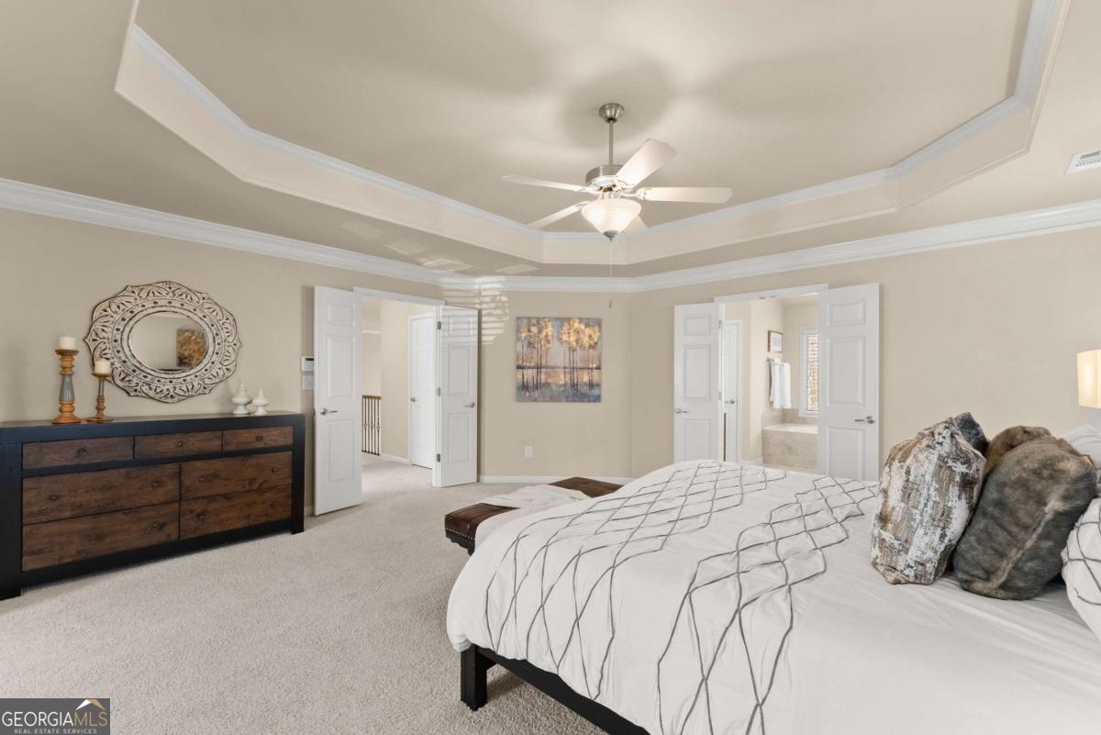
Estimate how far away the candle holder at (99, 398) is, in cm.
267.0
